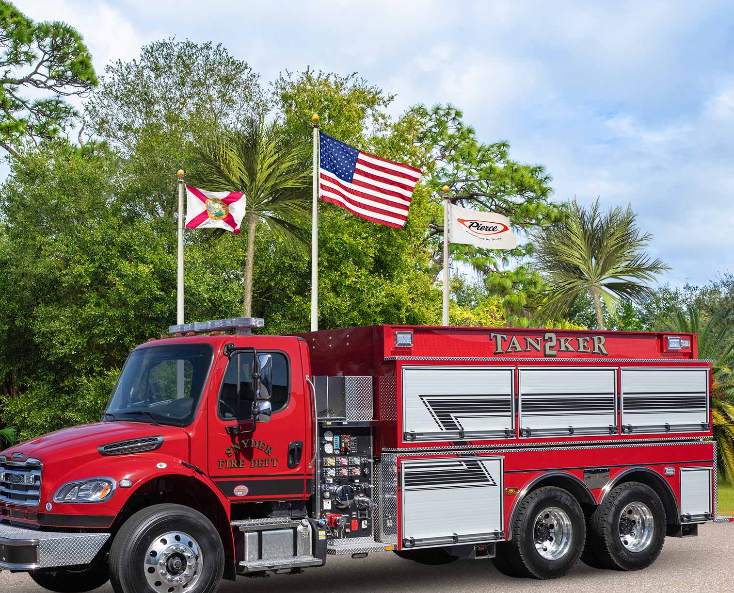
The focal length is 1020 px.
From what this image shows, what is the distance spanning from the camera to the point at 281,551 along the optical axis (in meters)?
9.26

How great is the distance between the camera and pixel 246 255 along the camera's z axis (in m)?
22.8

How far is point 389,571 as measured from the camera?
11.7 metres

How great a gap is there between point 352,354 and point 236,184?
34.7 feet

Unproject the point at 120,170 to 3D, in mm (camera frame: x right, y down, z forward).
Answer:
(-6097, -3124, 25025)

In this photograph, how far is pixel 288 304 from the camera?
23.5 metres

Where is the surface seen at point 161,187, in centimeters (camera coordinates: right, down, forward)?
(-521, -277, 2563)

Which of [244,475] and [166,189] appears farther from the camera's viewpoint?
[166,189]

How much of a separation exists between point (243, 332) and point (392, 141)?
21.6m

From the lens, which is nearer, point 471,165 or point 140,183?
point 140,183

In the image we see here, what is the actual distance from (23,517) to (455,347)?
4.64 metres

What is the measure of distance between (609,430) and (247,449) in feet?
15.1

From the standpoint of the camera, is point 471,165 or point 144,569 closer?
point 144,569

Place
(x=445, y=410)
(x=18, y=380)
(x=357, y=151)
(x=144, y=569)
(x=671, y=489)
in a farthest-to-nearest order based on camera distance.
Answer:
(x=18, y=380), (x=357, y=151), (x=671, y=489), (x=445, y=410), (x=144, y=569)

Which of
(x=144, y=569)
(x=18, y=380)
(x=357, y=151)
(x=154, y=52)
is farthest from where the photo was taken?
(x=154, y=52)

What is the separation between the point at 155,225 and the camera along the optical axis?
22993 mm

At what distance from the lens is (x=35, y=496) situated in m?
8.49

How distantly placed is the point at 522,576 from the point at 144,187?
669 inches

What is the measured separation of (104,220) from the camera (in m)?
22.7

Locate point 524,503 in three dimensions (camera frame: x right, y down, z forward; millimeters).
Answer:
(1682, 2220, 10926)

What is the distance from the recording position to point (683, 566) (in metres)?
12.0

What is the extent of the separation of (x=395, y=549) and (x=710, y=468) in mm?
4913

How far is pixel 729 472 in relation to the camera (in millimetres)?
24625
